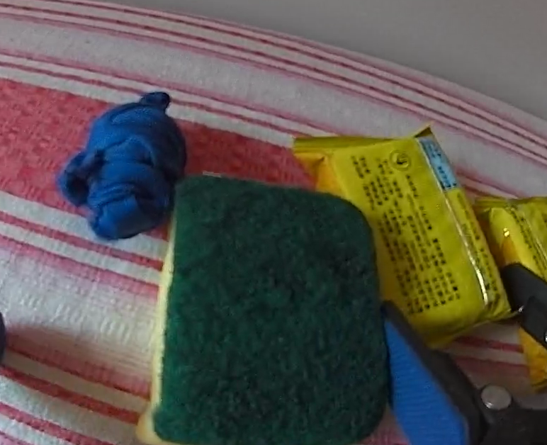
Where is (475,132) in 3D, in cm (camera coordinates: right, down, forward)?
(10.9, -4.4, 21.0)

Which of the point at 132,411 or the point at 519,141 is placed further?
the point at 519,141

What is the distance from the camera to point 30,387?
0.322ft

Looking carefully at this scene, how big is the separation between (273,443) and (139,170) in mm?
74

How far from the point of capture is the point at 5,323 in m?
0.104

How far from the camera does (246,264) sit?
0.338 feet

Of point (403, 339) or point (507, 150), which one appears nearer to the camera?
point (403, 339)

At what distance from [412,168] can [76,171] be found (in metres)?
0.112

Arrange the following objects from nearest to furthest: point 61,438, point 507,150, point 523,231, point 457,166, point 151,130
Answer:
1. point 61,438
2. point 151,130
3. point 523,231
4. point 457,166
5. point 507,150

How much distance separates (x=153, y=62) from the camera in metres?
0.175

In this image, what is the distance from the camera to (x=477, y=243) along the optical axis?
14.0 centimetres

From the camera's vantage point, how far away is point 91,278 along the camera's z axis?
0.393 ft

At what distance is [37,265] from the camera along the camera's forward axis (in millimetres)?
116

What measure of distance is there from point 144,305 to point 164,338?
33 mm

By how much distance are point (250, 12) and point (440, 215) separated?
0.477ft

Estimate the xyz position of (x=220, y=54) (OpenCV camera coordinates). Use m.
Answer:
(-0.023, -0.077, 0.189)

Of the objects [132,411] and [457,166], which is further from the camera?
[457,166]

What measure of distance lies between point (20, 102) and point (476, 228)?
0.585 ft

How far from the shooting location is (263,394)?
8.9cm

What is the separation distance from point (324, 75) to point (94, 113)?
108 mm

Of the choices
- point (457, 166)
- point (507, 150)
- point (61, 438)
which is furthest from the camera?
point (507, 150)

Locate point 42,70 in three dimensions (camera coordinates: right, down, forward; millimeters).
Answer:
(-96, -64, 157)

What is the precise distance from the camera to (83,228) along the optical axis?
0.127 metres
